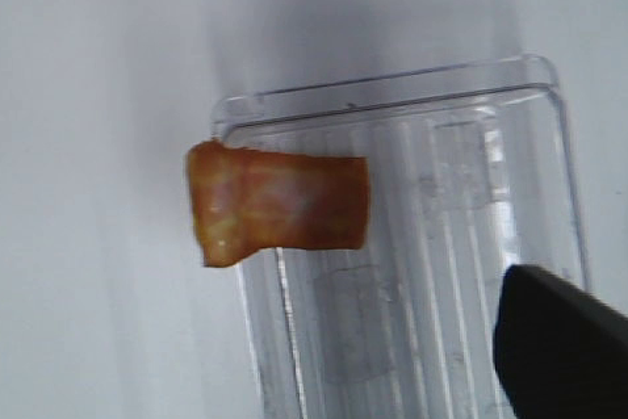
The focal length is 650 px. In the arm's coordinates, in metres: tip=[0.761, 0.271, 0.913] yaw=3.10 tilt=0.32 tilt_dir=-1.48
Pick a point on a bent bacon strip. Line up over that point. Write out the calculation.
Bent bacon strip: at (256, 200)
Going straight down, the gripper lands at: (248, 204)
Offset right in the picture ≈ 0.004 m
Offset up in the picture ≈ -0.001 m
Picture right, in the arm's axes = (cos(yaw), sin(yaw)) = (cos(3.10), sin(3.10)) = (-0.999, 0.042)
Picture up, in the arm's axes = (-sin(yaw), cos(yaw)) = (-0.042, -0.999)
Move = offset right * picture right + offset up * picture up = 0.004 * (-0.999, 0.042) + (-0.001) * (-0.042, -0.999) = (-0.004, 0.001) m
Goal = tip + move = (0.761, 0.271) + (-0.004, 0.001) = (0.757, 0.272) m
Length of the move = sqrt((-0.004)^2 + 0.001^2) = 0.004 m
Lined up already (within 0.02 m)? 0.004 < 0.02, so yes
